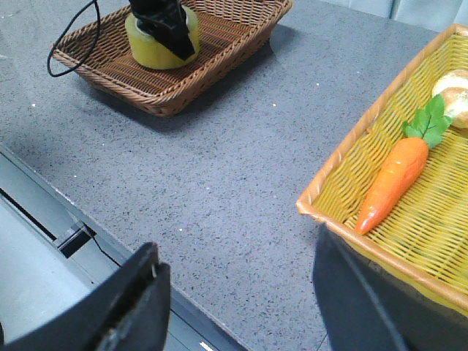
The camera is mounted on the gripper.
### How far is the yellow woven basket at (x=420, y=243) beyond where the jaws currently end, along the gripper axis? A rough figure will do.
About 21 cm.

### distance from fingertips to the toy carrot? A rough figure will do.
About 33 cm.

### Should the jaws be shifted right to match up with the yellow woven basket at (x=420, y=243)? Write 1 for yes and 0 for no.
1

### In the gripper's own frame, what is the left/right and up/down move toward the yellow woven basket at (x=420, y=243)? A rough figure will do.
Right 18 cm, down 13 cm.

